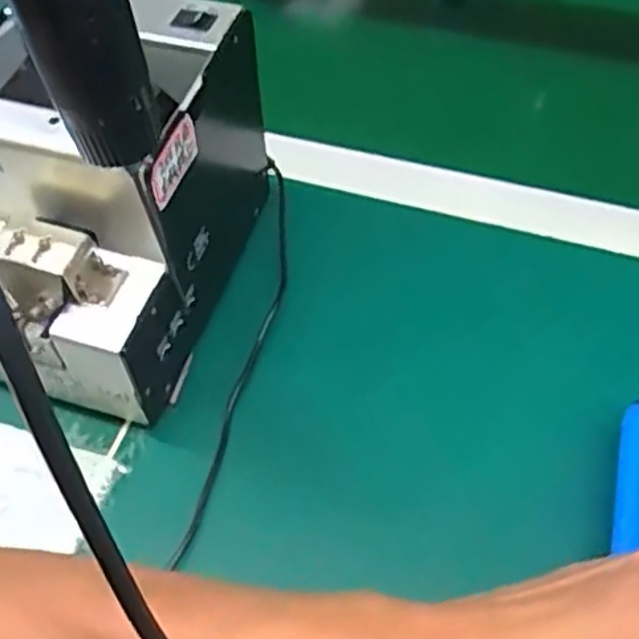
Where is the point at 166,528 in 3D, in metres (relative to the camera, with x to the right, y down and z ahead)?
(-0.077, 0.105, 0.386)

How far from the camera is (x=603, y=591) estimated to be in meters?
0.268

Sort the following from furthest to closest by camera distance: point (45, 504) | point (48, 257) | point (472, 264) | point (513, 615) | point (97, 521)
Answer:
point (472, 264), point (45, 504), point (48, 257), point (513, 615), point (97, 521)

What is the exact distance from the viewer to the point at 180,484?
0.399m

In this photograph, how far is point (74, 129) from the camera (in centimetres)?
25.9

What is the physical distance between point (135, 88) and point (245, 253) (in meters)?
0.227

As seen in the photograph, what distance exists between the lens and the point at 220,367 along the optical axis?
441 mm

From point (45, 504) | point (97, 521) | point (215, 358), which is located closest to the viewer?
point (97, 521)

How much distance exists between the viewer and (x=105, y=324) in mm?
376

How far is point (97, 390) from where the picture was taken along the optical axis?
39.2cm

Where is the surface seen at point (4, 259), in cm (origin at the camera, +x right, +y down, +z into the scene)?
(-14.8, -2.8, 35.8)

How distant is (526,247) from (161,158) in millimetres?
258

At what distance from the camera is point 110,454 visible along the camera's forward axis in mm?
411

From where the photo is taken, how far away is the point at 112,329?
377mm

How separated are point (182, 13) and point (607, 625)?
1.073 ft

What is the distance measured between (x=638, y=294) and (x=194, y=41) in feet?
0.997

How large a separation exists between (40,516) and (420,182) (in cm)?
31.3

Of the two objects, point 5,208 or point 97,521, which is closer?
point 97,521

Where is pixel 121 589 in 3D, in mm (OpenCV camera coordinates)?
(-60, 82, 232)

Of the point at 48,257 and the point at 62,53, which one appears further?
the point at 48,257

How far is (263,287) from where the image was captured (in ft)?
1.516

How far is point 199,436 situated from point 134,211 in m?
0.125

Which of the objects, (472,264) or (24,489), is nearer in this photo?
(24,489)
